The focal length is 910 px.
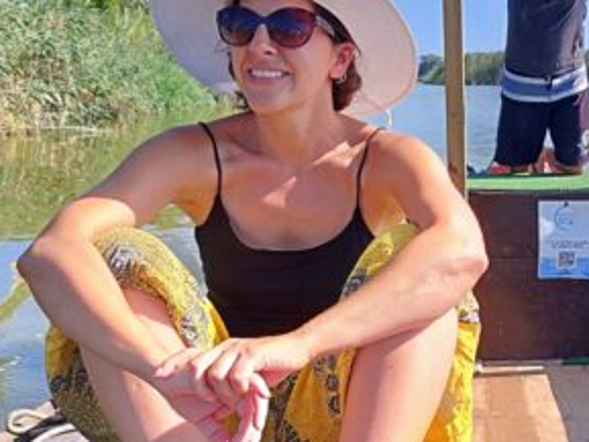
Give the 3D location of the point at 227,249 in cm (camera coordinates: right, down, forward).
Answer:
(-13, 5, 177)

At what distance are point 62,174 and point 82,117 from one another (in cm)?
696

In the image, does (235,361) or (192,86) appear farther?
(192,86)

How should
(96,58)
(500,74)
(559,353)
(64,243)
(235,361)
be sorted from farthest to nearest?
(96,58) → (500,74) → (559,353) → (64,243) → (235,361)

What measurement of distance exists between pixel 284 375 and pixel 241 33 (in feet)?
2.34

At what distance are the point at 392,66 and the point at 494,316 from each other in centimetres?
128

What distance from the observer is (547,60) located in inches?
147

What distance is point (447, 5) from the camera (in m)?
2.80

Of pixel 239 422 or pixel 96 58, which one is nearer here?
pixel 239 422

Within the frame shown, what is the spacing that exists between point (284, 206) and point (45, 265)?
46cm

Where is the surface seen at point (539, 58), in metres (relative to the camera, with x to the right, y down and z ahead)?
(1.03, -0.69, 3.75)

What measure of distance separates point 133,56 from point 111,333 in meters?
19.8

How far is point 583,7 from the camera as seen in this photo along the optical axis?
145 inches

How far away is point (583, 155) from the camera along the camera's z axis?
3.82m

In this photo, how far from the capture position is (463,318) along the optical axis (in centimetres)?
152

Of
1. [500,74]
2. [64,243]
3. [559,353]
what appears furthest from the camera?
[500,74]

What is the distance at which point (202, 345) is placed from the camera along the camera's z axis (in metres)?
1.47

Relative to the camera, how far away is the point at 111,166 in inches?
488

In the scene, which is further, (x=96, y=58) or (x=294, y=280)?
(x=96, y=58)

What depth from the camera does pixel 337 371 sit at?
1.45 m

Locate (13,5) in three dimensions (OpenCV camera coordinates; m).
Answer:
(-4.56, -3.55, 15.86)

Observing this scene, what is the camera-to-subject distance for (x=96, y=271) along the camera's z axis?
1.45 meters

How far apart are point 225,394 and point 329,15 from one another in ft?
2.72
